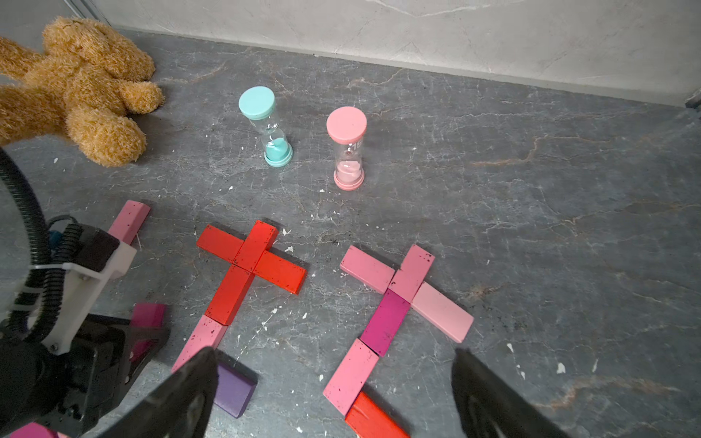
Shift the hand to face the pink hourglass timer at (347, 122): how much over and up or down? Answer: right 0.3 in and up 2.2 in
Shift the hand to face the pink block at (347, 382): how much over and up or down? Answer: right 0.3 in and down 6.3 in
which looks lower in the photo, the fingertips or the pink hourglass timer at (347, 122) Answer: the fingertips
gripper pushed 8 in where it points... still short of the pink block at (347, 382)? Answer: no
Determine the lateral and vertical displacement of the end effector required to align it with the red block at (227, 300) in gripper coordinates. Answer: left 5.1 in and down 4.7 in
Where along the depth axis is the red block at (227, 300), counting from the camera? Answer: about 11.2 in
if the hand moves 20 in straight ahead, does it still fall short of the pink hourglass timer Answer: no
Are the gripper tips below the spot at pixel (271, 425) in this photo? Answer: no
